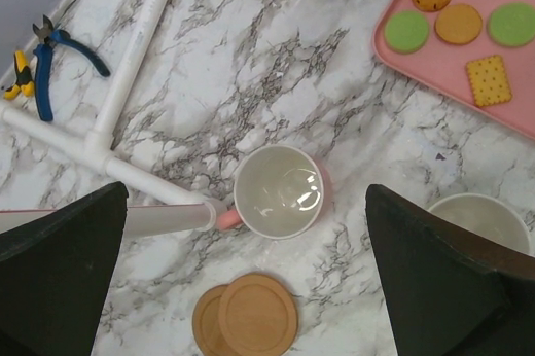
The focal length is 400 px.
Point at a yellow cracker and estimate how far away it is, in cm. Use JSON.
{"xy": [488, 75], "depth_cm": 39.3}
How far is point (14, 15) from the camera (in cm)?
56.5
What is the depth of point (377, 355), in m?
0.405
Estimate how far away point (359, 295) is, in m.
0.416
